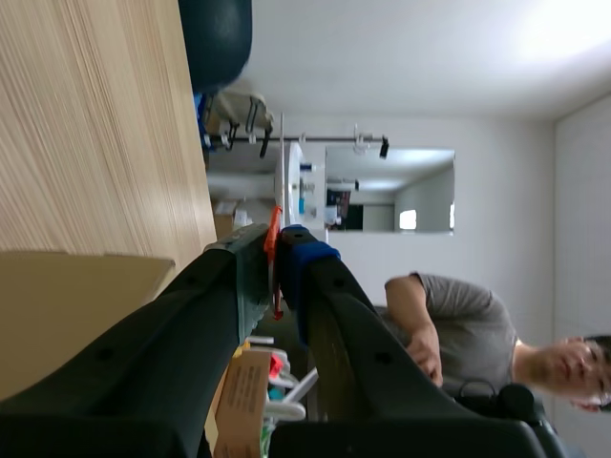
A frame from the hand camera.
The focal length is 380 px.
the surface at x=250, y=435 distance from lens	2ft
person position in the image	x=449, y=316
